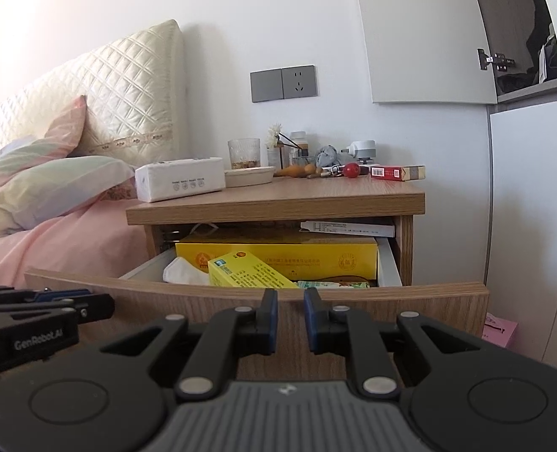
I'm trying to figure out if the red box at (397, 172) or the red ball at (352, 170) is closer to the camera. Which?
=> Going with the red box.
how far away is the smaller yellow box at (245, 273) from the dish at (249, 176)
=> They're about 283mm apart.
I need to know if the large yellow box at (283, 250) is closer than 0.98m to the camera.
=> Yes
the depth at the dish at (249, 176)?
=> 580mm, roughly.
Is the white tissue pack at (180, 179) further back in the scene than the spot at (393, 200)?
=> Yes
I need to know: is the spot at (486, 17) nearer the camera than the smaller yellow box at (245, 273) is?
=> No
